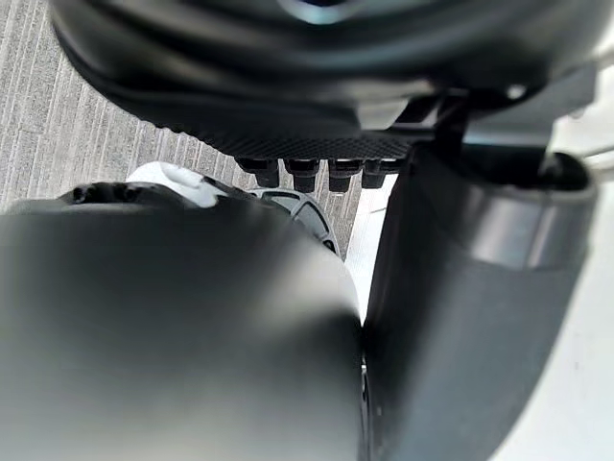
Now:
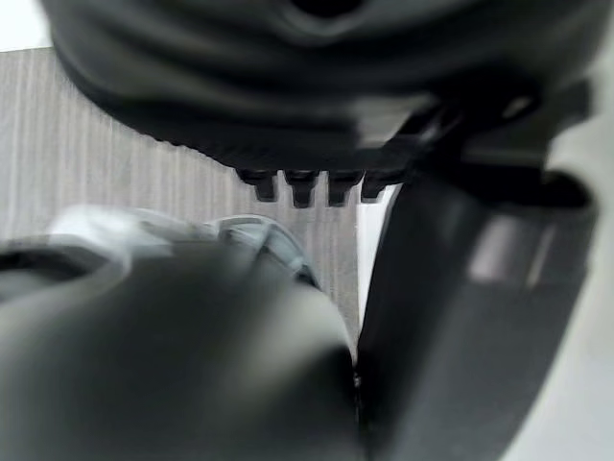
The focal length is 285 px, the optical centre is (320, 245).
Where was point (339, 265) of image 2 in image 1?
hidden
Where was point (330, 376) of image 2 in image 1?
on the gripper
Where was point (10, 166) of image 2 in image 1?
out of view
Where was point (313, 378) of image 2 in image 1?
on the gripper
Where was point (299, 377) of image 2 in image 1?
on the gripper
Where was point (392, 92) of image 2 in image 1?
on the gripper
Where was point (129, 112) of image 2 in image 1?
on the gripper
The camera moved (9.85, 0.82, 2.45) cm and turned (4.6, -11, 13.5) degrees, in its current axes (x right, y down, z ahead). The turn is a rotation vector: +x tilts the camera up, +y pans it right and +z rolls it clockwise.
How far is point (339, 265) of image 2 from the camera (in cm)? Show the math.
In image 1: hidden, so can't triangulate
Estimated depth ~ 58.9 cm
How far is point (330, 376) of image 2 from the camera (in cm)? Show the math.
In image 1: it moves with the camera, so can't triangulate
Estimated depth ~ 7.0 cm
